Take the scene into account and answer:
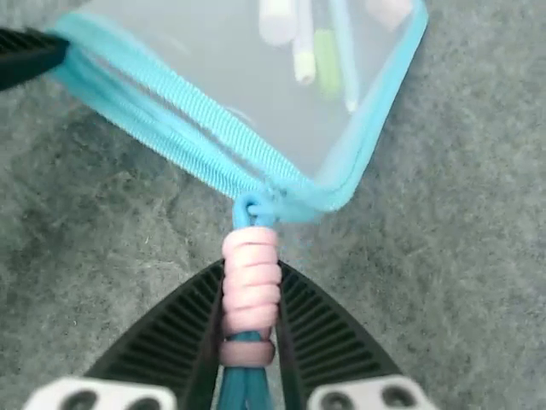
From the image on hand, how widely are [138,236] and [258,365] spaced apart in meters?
0.15

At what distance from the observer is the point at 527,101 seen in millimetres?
291

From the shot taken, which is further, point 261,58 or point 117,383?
point 261,58

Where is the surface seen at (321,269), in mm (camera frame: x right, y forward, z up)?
(26, 246, -41)

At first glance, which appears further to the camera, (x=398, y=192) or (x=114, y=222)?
(x=398, y=192)

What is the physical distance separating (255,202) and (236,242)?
22 millimetres

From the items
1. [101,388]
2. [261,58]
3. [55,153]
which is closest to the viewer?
[101,388]

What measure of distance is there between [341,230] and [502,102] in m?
0.16

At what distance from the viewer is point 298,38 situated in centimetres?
26.0

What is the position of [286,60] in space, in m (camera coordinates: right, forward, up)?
(0.003, 0.256, 0.096)

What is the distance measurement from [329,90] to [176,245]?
0.14 metres

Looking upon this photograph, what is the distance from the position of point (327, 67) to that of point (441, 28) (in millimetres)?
95

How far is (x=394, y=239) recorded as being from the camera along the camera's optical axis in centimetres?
25.8

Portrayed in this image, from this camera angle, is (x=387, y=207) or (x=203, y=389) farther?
(x=387, y=207)

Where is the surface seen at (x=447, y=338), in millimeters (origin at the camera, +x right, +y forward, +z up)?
(111, 257, -89)

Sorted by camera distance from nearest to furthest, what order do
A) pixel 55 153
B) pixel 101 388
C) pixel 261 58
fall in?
pixel 101 388 → pixel 55 153 → pixel 261 58

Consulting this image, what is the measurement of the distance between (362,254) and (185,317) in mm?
171

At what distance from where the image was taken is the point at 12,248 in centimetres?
21.5

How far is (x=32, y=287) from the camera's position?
0.21 meters

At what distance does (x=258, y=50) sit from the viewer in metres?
0.25

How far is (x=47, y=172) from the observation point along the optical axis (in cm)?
22.2

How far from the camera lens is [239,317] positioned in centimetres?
11.0

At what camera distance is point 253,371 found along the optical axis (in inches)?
4.11
